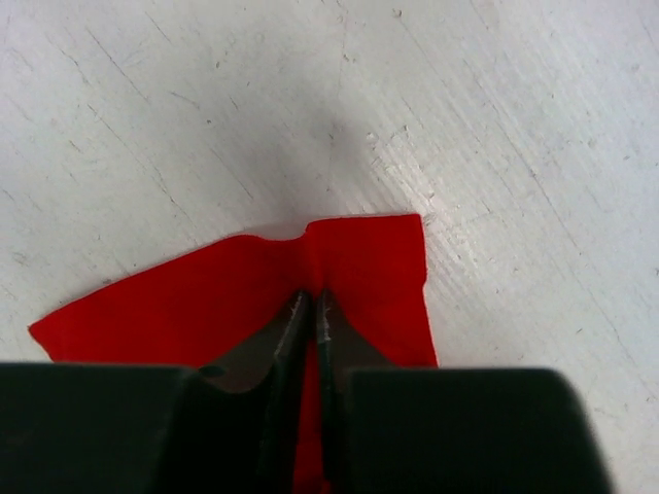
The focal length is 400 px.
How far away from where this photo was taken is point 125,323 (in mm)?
146

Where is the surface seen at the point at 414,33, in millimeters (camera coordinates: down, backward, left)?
(-71, -129, -27)

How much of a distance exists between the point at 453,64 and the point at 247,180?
79mm

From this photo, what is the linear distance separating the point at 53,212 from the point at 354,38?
0.119 m

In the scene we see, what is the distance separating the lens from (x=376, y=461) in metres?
0.030

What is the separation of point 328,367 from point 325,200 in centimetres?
7.4

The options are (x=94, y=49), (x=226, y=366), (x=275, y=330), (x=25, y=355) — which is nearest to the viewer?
(x=226, y=366)

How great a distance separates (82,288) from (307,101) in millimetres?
105

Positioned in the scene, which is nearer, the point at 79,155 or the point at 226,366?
the point at 226,366

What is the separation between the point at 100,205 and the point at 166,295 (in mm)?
39

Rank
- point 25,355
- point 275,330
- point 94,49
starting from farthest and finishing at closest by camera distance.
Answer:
point 25,355 → point 94,49 → point 275,330

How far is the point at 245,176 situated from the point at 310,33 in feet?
0.166

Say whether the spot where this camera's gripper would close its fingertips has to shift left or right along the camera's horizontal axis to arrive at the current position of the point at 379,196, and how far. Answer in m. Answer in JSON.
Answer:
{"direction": "right", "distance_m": 0.024}

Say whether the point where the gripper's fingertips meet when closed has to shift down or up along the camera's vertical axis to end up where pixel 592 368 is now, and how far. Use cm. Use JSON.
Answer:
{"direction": "down", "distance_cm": 2.9}

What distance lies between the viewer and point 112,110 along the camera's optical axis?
0.435 feet

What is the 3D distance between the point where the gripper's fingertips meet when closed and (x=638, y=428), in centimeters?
14.5

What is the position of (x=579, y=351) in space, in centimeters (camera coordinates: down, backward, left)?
(3.8, -15.6, -9.7)

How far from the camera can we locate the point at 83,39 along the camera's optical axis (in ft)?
0.419

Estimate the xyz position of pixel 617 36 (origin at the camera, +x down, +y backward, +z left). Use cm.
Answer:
(-7.1, -13.1, -9.4)

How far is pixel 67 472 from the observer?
2.9 centimetres

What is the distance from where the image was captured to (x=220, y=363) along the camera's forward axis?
0.079 meters

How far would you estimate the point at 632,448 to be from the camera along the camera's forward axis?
16.6 centimetres

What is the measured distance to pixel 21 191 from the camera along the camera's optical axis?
138 millimetres

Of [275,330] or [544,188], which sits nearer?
[275,330]

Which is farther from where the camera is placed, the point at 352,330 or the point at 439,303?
the point at 439,303

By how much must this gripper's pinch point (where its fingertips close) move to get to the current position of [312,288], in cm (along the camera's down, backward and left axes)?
(-0.4, 0.4, 0.0)

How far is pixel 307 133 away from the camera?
0.136 metres
